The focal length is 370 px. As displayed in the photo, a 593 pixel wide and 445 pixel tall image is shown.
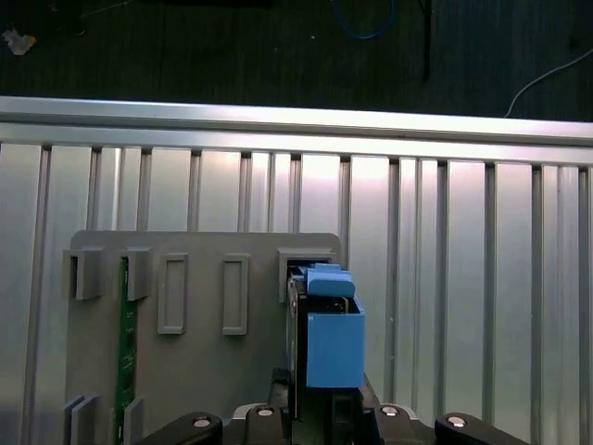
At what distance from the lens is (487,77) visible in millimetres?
1153

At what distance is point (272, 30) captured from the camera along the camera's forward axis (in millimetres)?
1122

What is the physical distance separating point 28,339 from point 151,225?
128mm

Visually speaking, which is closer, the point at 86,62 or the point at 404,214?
the point at 404,214

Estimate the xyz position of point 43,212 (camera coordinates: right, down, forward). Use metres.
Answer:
(-0.199, -0.011, 0.285)

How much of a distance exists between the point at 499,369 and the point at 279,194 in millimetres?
226

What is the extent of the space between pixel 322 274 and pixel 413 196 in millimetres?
191

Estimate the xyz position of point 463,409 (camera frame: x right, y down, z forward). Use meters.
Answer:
(0.133, 0.145, 0.289)

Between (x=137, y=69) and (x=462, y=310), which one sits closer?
(x=462, y=310)

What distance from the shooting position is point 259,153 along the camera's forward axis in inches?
11.52

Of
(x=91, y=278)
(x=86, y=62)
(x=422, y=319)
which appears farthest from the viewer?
(x=86, y=62)

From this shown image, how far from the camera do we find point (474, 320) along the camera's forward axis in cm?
29.2

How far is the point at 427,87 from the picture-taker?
1.14 meters

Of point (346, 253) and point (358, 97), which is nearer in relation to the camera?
point (346, 253)

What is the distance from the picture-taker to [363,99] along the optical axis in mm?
1121

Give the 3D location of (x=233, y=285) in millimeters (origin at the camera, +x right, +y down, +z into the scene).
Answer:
(-47, 43, 272)

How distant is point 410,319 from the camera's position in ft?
0.95

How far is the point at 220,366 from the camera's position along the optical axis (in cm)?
27.5

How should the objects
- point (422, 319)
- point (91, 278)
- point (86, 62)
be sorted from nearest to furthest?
point (91, 278) → point (422, 319) → point (86, 62)

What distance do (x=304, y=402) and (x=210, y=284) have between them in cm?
16.3

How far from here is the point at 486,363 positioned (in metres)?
0.29

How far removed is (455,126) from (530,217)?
0.319ft

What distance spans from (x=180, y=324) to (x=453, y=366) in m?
0.22
